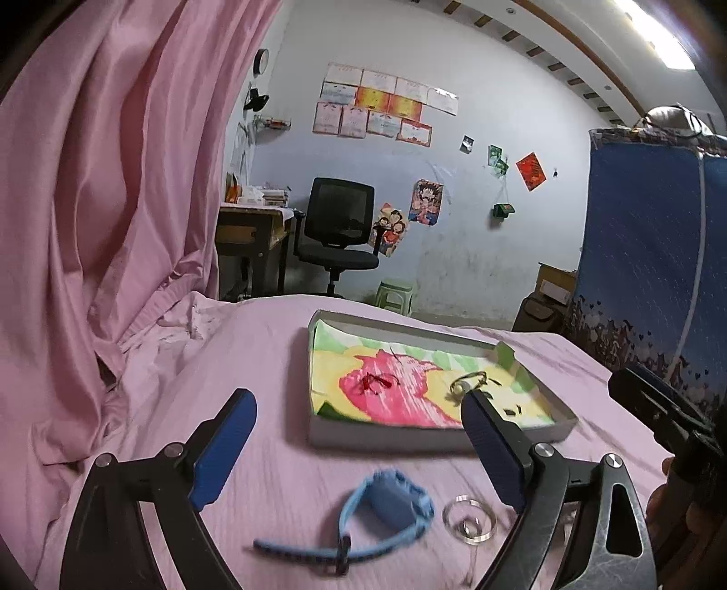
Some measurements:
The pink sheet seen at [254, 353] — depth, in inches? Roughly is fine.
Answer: about 13 inches
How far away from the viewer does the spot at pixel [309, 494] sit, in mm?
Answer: about 158 millimetres
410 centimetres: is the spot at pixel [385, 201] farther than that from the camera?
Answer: no
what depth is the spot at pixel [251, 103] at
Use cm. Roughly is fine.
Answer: about 117 centimetres
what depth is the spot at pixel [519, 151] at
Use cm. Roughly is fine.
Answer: about 196 centimetres
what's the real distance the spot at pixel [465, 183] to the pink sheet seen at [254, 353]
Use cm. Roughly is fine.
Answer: about 229 centimetres
